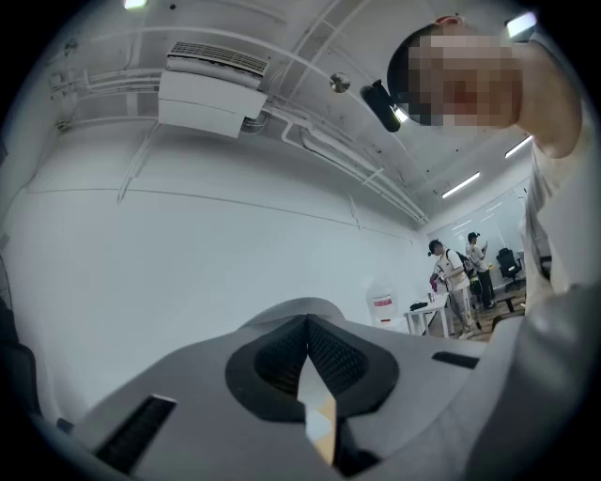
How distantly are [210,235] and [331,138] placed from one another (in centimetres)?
144.0

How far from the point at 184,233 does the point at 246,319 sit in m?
0.714

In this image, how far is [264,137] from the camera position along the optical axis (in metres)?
1.620

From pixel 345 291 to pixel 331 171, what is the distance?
190.7 cm

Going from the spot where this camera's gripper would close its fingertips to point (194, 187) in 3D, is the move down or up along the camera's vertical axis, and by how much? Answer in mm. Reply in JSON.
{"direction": "up", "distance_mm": 494}

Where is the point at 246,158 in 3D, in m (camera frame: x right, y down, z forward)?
(-0.609, -0.912, 1.362)

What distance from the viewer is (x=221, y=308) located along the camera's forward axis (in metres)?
0.758

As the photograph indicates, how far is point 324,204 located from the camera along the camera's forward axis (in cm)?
171.8

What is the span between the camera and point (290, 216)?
1349 millimetres

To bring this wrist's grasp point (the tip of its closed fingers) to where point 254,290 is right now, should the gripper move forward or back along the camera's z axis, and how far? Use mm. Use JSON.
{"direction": "forward", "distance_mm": 801}

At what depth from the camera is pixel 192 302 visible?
0.680 m

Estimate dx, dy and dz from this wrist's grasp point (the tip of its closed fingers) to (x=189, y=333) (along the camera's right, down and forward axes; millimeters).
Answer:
(-658, 475, 491)

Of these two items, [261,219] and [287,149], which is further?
[287,149]

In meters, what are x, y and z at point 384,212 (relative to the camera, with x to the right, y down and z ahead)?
(1.794, -0.626, 2.802)

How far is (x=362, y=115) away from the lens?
169.4cm

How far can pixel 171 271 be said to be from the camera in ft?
2.219

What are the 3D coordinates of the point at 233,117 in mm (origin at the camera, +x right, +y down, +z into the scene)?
(-634, -1141, 981)

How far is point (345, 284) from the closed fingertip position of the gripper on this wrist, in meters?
1.381

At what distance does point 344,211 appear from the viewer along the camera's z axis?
1.893 meters

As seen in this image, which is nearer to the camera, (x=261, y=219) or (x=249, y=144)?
(x=261, y=219)

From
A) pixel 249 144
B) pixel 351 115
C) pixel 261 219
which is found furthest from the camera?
pixel 351 115

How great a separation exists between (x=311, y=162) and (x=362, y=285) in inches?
74.26

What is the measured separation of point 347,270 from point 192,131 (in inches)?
93.37

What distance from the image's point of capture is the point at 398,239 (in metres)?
2.690

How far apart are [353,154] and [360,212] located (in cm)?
94.7

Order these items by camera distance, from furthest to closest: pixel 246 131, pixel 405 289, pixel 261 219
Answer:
pixel 405 289, pixel 246 131, pixel 261 219

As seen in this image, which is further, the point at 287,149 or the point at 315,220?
the point at 287,149
